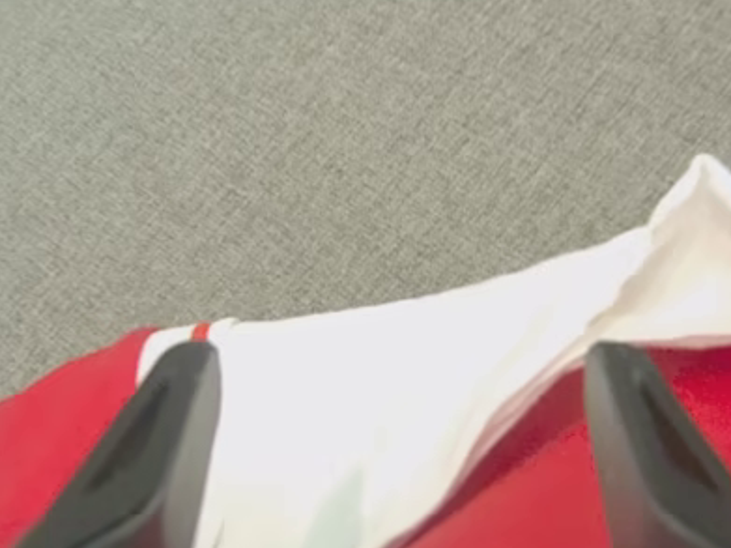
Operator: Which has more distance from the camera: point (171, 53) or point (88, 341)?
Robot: point (171, 53)
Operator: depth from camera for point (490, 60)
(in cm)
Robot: about 24.3 cm
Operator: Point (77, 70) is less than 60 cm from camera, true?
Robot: yes
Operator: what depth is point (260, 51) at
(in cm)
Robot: about 26.9 cm
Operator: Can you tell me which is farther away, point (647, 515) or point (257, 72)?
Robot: point (257, 72)
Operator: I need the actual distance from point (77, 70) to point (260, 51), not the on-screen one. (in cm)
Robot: about 6.6 cm
